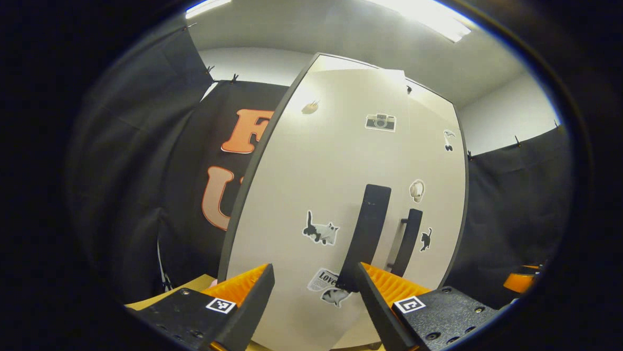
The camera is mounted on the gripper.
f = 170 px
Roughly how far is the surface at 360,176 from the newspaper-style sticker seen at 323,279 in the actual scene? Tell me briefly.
237 mm
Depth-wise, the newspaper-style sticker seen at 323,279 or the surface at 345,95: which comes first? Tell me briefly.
the newspaper-style sticker seen at 323,279
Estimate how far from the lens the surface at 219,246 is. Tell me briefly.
Estimated at 740 mm.
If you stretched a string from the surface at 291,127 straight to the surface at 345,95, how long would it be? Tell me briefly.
I get 161 mm.
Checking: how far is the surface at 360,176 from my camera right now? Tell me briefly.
About 304 mm.
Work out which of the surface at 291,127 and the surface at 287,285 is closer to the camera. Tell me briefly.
Going with the surface at 287,285.
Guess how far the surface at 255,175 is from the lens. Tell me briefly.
The surface at 255,175 sits about 328 mm away.
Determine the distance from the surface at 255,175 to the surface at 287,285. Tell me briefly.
My estimate is 260 mm.
